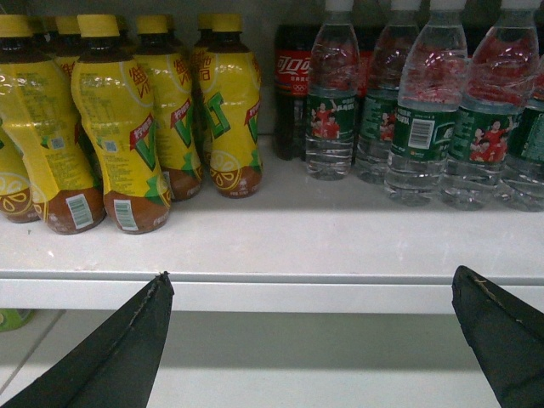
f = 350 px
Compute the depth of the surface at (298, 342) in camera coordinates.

It's roughly 54.5 centimetres from the lens.

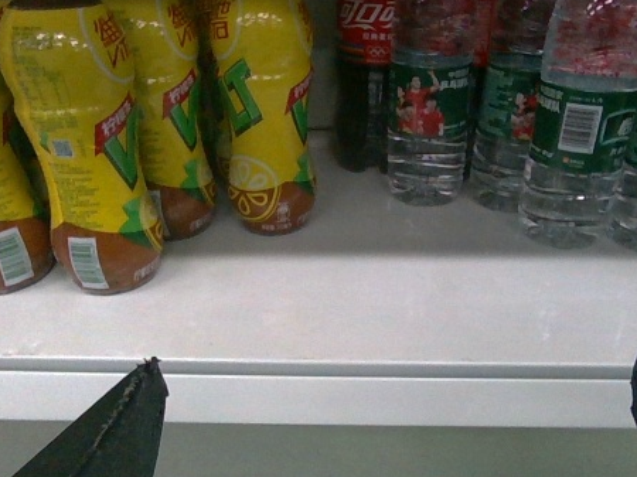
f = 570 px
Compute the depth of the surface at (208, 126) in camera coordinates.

It's roughly 42.7 centimetres from the lens.

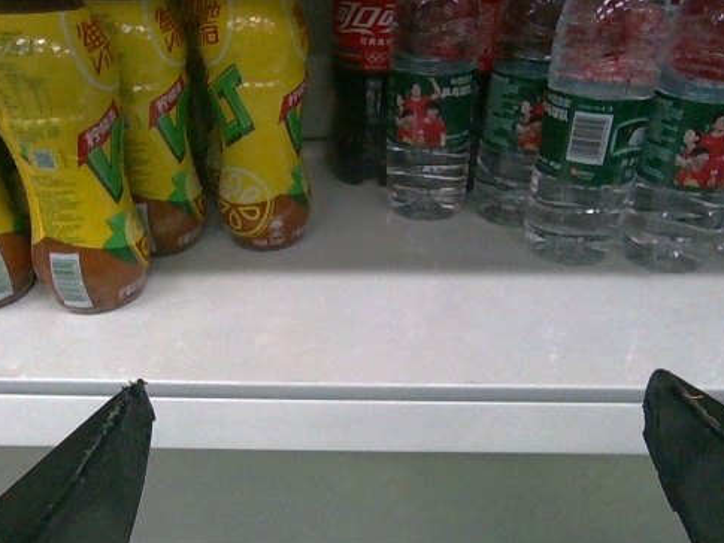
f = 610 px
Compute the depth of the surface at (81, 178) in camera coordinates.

It's roughly 31.4 centimetres from the lens.

